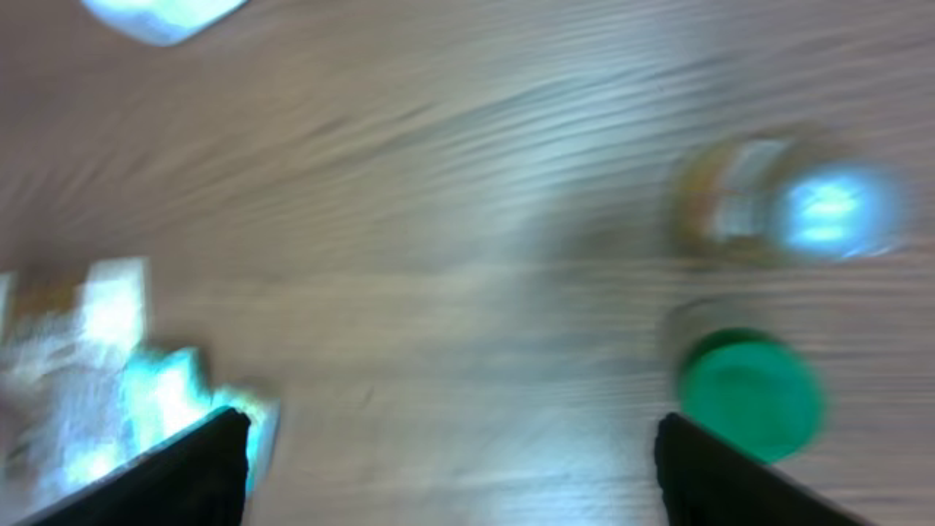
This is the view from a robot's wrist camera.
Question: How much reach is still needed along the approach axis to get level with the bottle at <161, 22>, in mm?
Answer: ~336 mm

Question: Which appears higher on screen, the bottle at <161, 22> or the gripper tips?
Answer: The bottle at <161, 22>

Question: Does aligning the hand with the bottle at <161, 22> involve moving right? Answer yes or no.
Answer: No

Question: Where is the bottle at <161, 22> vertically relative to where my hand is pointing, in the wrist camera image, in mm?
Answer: 88 mm up

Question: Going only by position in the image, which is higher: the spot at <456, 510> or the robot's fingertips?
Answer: The robot's fingertips

